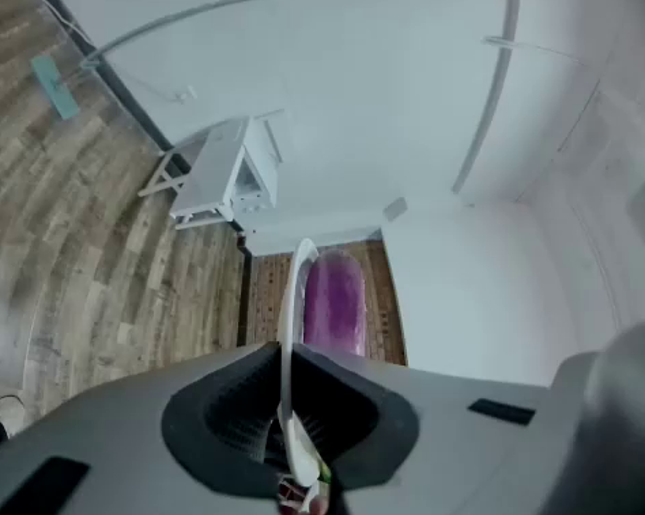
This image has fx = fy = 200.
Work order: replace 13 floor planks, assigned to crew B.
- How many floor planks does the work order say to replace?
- 13 planks
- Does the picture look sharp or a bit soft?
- A bit soft
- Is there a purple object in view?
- Yes, there is
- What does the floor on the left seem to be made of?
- Wood or wood-look planks
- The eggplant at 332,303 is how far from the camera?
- 12.9 centimeters
